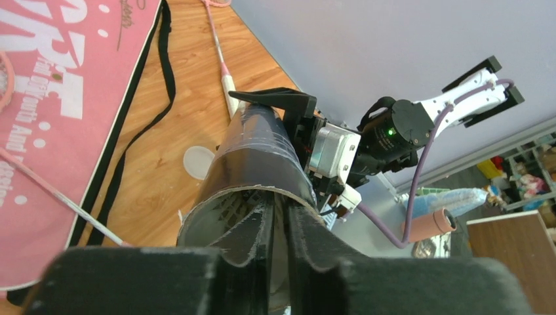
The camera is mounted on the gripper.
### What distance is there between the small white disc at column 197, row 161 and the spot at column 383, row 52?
~58.0 cm

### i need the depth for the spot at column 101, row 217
~37.1 cm

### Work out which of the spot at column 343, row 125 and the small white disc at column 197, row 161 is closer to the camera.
The small white disc at column 197, row 161

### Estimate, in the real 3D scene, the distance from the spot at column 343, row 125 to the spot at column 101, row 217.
~72.6 cm

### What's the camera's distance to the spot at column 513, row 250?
~303.4 cm

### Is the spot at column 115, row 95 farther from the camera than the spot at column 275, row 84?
Nope

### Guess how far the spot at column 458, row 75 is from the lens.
~71.5 cm

